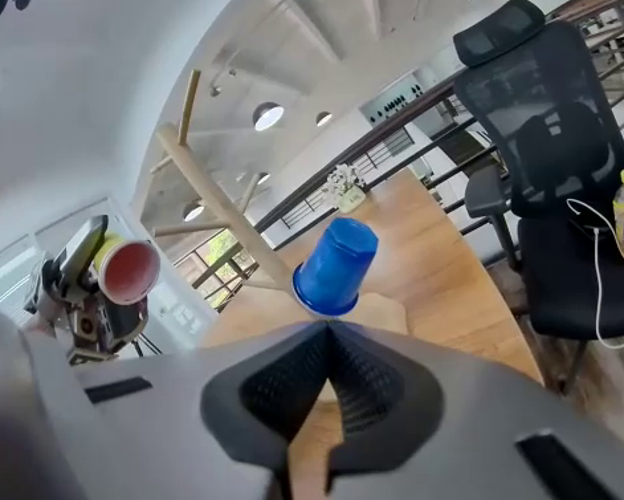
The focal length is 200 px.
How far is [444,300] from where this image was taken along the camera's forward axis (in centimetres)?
20.1

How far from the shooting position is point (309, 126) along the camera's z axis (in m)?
6.09

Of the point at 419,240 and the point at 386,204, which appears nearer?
the point at 419,240

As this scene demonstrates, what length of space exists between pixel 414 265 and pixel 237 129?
5.83 metres

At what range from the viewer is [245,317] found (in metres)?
0.67

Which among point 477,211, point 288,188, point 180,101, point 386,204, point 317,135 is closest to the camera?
point 477,211

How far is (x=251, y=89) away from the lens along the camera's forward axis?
3576mm

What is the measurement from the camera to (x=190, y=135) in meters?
3.49

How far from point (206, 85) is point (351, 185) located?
3802mm

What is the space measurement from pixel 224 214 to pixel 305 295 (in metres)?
0.11

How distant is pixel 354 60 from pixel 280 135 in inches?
135.78

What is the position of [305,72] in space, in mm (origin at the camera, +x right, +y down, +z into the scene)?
(-302, -4794, 4200)

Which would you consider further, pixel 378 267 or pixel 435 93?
pixel 435 93

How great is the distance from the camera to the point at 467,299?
17.8 cm

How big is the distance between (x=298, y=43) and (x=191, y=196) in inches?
185.90

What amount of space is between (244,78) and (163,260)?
12.224ft

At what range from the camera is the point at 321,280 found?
0.17 m

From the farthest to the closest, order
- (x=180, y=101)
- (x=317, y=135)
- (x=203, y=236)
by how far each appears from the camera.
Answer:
(x=317, y=135) > (x=203, y=236) > (x=180, y=101)

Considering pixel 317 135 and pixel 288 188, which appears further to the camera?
pixel 288 188

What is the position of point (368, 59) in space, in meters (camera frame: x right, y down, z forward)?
(1.618, -5.774, 4.279)

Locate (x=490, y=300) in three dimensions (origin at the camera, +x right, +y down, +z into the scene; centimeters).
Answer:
(17.5, 5.7, 15.5)

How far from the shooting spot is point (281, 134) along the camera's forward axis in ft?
19.72

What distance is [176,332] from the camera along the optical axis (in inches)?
95.36
